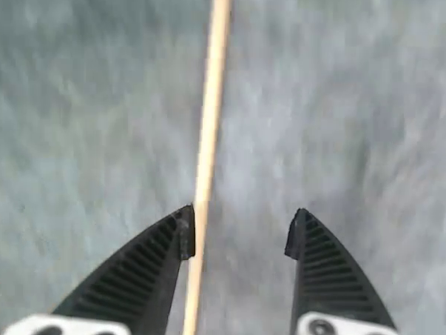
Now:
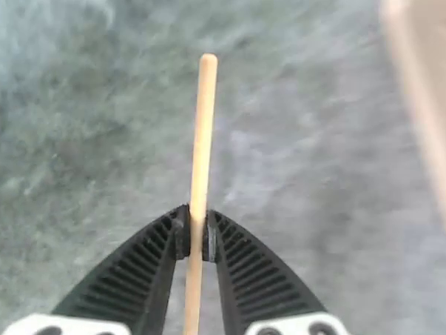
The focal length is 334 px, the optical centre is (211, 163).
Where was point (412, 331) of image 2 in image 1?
[430, 279]
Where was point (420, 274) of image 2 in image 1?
out of view
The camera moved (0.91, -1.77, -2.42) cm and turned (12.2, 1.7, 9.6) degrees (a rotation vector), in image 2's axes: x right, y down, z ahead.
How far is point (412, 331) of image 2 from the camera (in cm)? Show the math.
Match in image 1: (430, 279)
Lens distortion: small
Without the rotation = (430, 279) rotated by (-12.2, -1.7, -9.6) degrees = (458, 320)
Parallax in x = 458 - 412 = 46 px
Pixels from centre = 458 - 211 = 247 px
Depth = (focal length * move right - pixels from centre * move ahead) / parallax = (334 * 0.91 - 247 * (-2.42)) / 46 = (303.94 - (-597.74)) / 46 = 901.68 / 46 = 19.6 cm
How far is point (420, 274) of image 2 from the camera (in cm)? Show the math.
Match in image 1: out of view, so can't triangulate
Depth: about 19.4 cm
